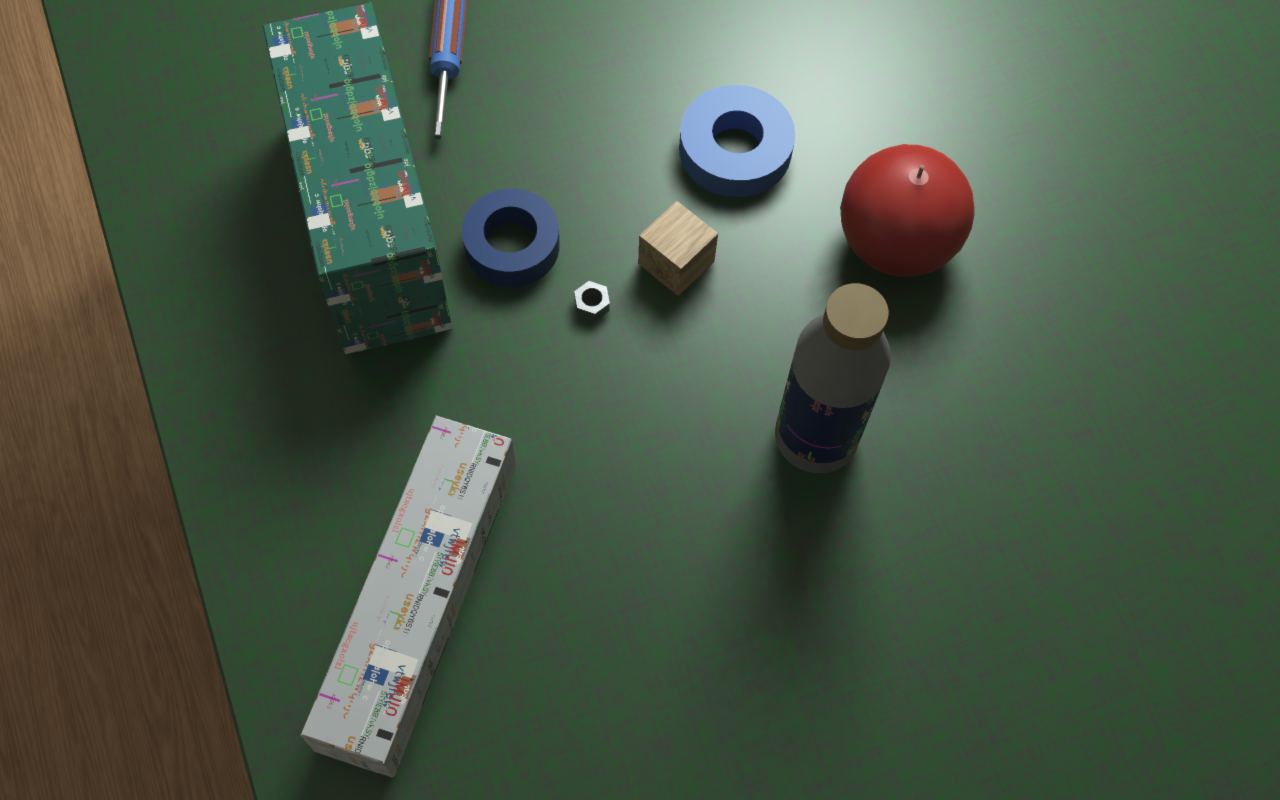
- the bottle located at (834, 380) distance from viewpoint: 0.737 m
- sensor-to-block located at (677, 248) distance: 0.859 m
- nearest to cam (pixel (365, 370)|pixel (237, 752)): pixel (365, 370)
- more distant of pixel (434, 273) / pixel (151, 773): pixel (151, 773)
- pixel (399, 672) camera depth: 0.742 m
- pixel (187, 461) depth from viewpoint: 0.831 m
